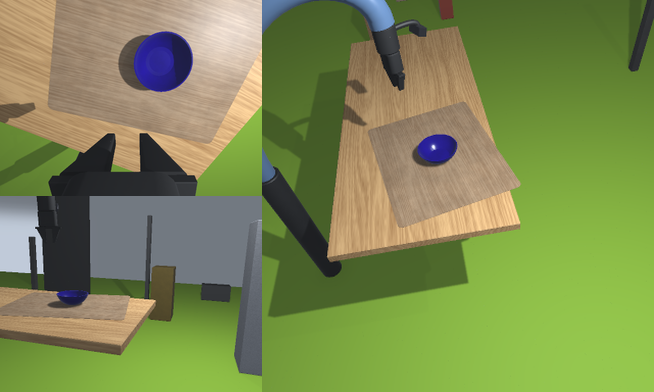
Which is the more faraway one, the spot at 231,147 or the bowl located at 163,61?
the spot at 231,147

Which of the spot at 94,33 and the spot at 110,114 is the camera farther from?
the spot at 110,114

Estimate how far from the lens the spot at 219,2 is.
32.4 cm

Report the depth value at the spot at 69,13.
32.8 cm

What's the camera depth reading for the spot at 183,76?
34.4 cm

Could you estimate how far the spot at 70,16 is from the camera?
33.0 cm

